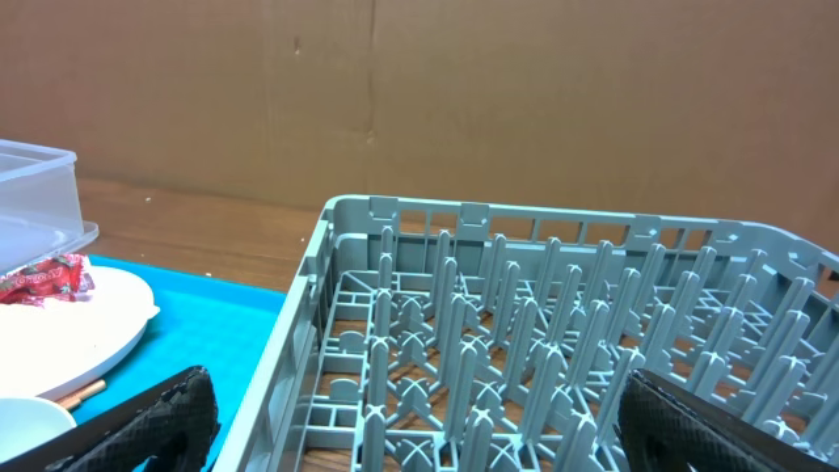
Please say distance from gripper finger tip until the white plate at (66,340).
38.1 centimeters.
How far do I need to slide sideways to line up with the dish rack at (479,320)?
Right: 5.7 centimeters.
What's the forward offset of the dish rack from the fingertips along the tool axis?
25.5 centimeters.
